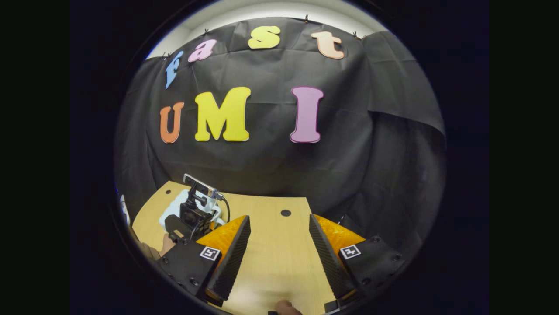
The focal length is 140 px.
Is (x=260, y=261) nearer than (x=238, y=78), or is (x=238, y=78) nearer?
(x=260, y=261)

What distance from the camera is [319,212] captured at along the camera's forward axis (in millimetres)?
878

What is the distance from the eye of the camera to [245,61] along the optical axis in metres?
0.56

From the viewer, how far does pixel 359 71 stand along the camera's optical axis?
0.57 metres

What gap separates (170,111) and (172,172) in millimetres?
529

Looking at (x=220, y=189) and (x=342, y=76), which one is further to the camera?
(x=220, y=189)

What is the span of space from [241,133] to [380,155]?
0.83m

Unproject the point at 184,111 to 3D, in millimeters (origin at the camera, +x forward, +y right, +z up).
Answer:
(662, -618, 354)

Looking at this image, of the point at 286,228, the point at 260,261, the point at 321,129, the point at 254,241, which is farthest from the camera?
the point at 321,129

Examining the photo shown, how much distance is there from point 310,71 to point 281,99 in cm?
25.4

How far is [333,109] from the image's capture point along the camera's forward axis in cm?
63.9

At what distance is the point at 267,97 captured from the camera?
0.61m

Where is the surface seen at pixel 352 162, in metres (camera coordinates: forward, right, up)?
(0.746, 0.433, -0.014)

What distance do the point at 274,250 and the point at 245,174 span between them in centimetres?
48.4

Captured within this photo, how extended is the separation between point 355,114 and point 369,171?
424 millimetres

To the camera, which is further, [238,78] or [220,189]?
[220,189]

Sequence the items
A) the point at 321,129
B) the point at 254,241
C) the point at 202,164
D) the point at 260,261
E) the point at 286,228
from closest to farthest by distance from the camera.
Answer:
the point at 260,261, the point at 254,241, the point at 286,228, the point at 321,129, the point at 202,164

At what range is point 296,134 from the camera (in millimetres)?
655

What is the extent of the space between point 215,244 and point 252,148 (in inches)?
25.22

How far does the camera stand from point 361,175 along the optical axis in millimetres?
790

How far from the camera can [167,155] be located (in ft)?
2.54

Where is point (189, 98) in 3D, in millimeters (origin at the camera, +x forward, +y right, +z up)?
(636, -575, 438)

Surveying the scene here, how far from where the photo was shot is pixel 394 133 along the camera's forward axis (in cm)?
57.6
